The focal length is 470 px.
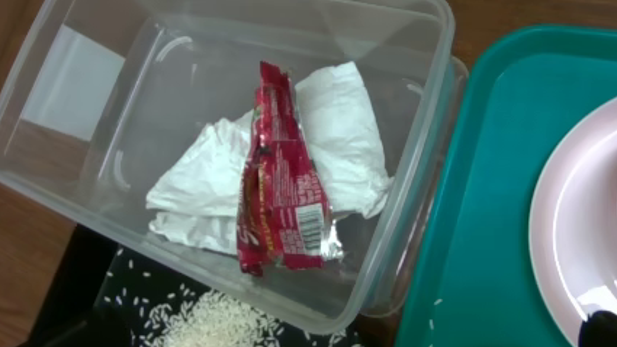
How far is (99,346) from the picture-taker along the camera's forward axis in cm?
9.0

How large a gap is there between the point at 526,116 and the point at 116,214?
33.7 centimetres

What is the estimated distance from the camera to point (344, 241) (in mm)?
323

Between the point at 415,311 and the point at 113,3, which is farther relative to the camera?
the point at 113,3

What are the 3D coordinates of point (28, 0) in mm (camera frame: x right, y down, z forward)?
(-329, -204, 584)

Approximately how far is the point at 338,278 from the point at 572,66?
0.210 m

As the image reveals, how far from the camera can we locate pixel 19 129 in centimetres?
38.3

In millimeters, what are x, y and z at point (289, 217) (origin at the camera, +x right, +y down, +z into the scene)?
(-11, 28, 306)

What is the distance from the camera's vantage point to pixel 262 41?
0.407 meters

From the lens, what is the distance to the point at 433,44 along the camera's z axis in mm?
279

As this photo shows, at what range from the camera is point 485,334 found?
284 millimetres

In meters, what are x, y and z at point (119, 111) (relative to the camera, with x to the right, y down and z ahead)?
(-0.171, -0.058, 0.449)

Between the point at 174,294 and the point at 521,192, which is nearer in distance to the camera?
the point at 521,192

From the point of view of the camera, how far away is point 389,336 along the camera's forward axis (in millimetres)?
310

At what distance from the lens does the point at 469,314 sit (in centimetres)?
29.1

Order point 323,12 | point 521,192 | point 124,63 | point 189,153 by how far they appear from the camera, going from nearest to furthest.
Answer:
1. point 521,192
2. point 323,12
3. point 189,153
4. point 124,63

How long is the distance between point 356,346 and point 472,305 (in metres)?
0.083

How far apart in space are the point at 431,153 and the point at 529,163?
0.063 m

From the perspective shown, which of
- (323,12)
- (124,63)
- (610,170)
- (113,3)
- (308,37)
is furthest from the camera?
(124,63)

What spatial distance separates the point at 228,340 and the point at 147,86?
0.243 meters

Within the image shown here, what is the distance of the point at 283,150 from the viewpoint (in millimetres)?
309

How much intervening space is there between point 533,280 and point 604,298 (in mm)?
40

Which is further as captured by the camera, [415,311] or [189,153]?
[189,153]
